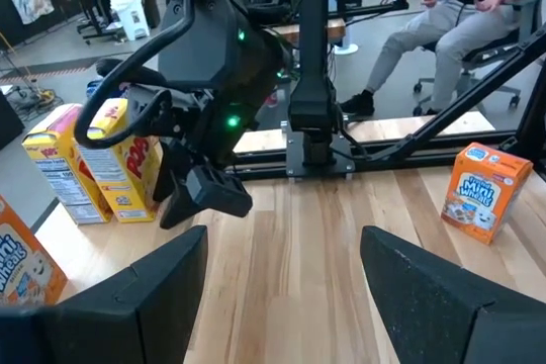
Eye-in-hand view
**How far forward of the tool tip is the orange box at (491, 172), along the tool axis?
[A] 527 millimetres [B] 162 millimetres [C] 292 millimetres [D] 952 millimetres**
C

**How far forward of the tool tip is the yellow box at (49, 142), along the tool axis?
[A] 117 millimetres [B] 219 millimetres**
B

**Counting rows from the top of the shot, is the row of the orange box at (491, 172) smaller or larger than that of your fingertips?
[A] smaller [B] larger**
A

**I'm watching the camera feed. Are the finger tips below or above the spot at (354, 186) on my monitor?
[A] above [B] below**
B

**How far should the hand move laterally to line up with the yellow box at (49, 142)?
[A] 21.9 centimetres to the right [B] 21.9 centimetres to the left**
B

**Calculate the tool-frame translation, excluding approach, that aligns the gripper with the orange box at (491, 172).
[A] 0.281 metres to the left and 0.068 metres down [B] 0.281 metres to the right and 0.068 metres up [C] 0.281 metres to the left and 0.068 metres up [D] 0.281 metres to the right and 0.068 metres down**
D

